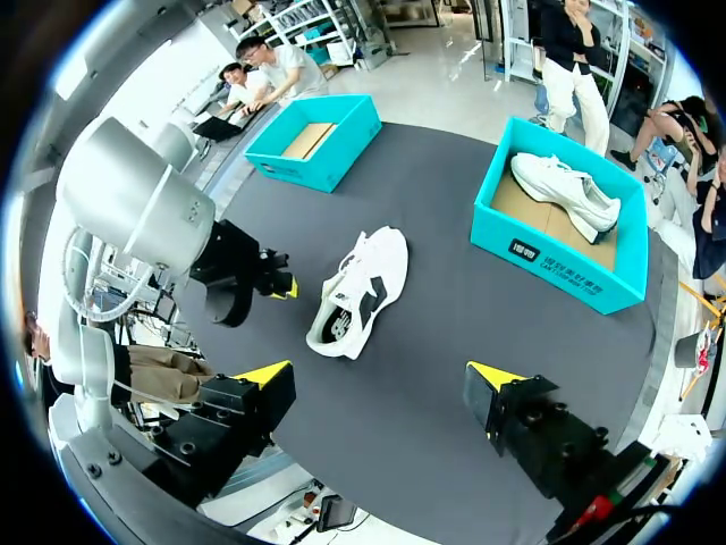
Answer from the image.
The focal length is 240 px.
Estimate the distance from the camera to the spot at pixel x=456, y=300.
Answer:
454 mm
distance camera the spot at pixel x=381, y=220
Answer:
556 mm
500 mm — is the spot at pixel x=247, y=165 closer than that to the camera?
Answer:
No
